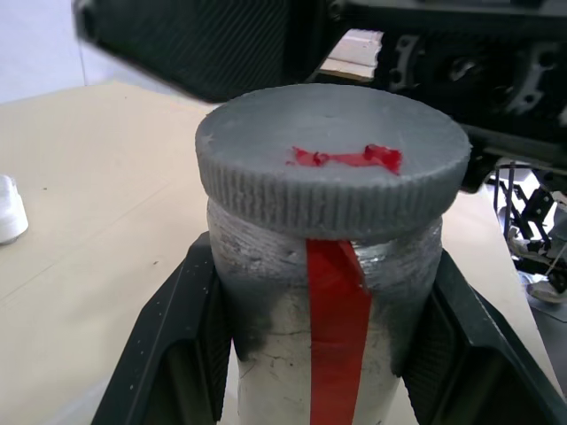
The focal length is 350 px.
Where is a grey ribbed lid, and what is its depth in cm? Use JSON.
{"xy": [282, 115], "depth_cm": 7.0}
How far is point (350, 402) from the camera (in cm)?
7.0
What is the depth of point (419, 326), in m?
0.070
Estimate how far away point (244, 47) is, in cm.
7.3
